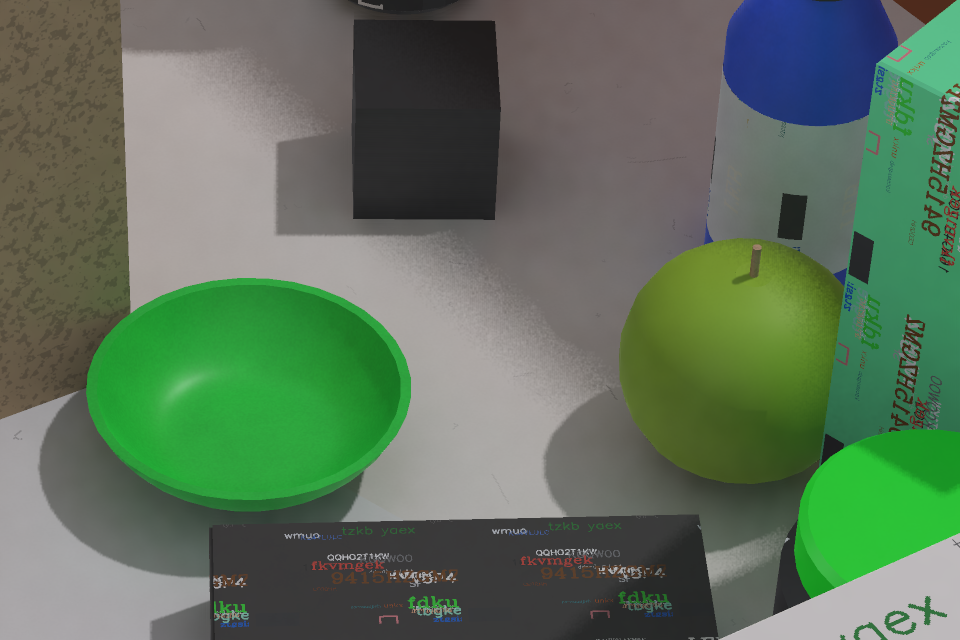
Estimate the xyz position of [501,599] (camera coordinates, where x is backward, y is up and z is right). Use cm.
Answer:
(-96.4, -7.4, 0.6)

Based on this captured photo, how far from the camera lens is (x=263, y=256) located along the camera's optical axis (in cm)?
110.8

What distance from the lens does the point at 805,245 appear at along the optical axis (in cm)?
107.8

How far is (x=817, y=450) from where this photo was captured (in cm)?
101.7

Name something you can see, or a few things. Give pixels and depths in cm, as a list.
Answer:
- bowl (248, 392): 105.6 cm

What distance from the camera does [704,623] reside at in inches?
37.80

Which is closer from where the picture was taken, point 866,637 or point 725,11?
point 866,637

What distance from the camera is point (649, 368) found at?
101.1 centimetres

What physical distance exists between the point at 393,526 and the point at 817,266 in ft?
0.473

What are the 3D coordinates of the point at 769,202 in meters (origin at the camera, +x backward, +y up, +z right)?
(-1.070, 0.035, 0.085)

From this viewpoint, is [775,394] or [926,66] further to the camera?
[775,394]

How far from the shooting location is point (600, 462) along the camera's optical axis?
104.7 cm

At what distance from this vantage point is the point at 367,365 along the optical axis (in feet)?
3.444

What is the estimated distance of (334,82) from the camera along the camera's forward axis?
3.848 feet

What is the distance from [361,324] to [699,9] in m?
0.217

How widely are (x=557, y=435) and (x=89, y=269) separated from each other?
0.144 m

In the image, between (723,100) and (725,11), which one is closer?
(723,100)

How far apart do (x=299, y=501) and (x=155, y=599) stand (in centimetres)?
4.8
